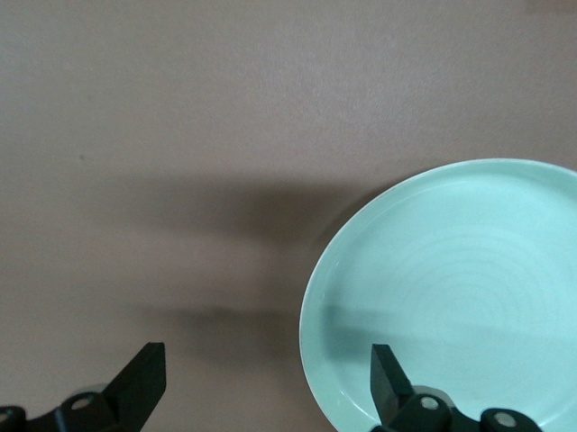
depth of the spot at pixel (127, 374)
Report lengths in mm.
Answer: 121 millimetres from the camera.
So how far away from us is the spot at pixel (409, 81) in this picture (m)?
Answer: It's 0.172 metres away.
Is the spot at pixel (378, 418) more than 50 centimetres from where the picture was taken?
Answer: No.
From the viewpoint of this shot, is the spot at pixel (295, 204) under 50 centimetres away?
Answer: Yes.
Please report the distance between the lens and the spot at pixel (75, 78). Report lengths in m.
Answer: Maybe 0.184 metres.
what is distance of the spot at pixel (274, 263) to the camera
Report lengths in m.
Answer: It's 0.199 metres away.
